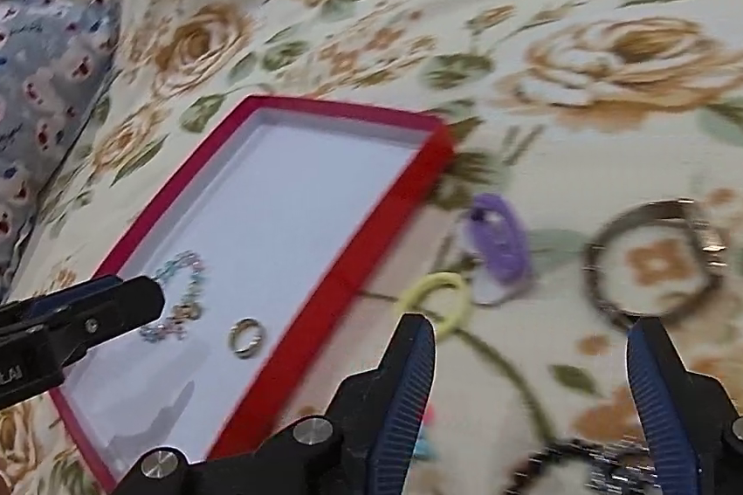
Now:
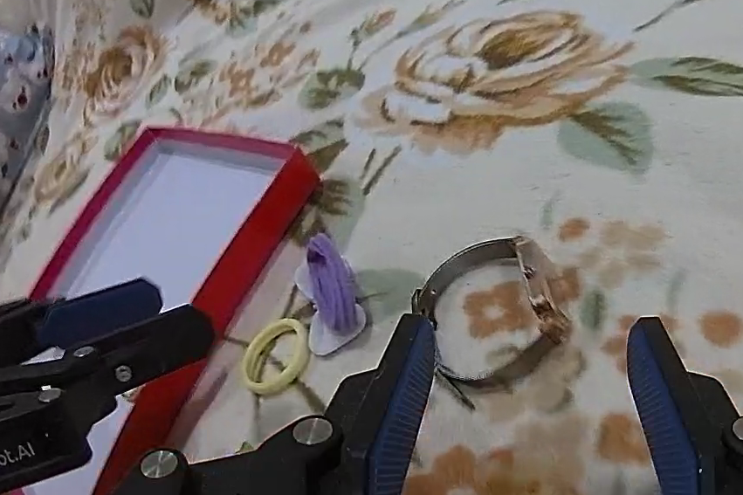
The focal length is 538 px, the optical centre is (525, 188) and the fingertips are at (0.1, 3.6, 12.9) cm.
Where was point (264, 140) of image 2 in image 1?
[403, 112]
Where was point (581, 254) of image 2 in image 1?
[729, 217]
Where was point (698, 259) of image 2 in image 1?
out of view
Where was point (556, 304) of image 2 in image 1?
[714, 256]
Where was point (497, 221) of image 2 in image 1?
[652, 189]
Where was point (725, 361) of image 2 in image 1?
out of view
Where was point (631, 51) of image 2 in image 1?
out of view
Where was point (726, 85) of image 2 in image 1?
out of view
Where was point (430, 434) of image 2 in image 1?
[610, 368]
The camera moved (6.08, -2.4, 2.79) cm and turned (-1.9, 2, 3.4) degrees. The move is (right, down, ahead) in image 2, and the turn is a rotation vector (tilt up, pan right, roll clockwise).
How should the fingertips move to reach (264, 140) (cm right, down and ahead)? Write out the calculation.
Match in image 1: (403, 112)
Lens distortion: too large to triangulate
Depth by eye ≈ 28.0 cm
Right of the camera ≈ -14.9 cm
Down from the camera ≈ -2.7 cm
Offset = (right, down, depth) − fingertips = (-14.9, -2.7, 28.0) − (0.1, 3.6, 12.9) = (-15.0, -6.3, 15.1) cm
Is that point where the fingertips would close? no
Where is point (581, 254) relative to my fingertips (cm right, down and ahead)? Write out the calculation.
Match in image 1: (729, 217)
Lens distortion: too large to triangulate
Depth by eye ≈ 19.4 cm
Right of the camera = (x − centre x) × depth ÷ focal length = (581 − 525) × 19.4 ÷ 538 = 2.0 cm
Down from the camera = (y − centre y) × depth ÷ focal length = (254 − 188) × 19.4 ÷ 538 = 2.4 cm
Offset = (right, down, depth) − fingertips = (2.0, 2.4, 19.4) − (0.1, 3.6, 12.9) = (1.9, -1.2, 6.5) cm
Is that point where the fingertips would close? no
